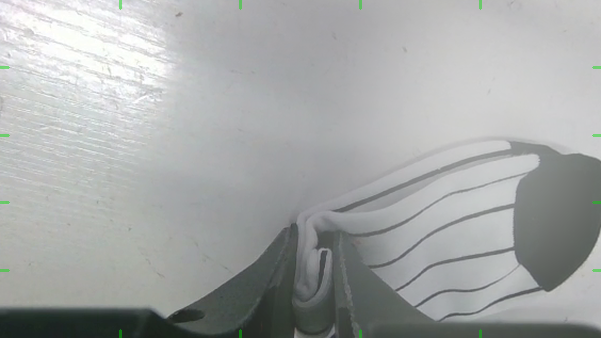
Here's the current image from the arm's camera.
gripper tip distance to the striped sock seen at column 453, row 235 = 5.4 cm.
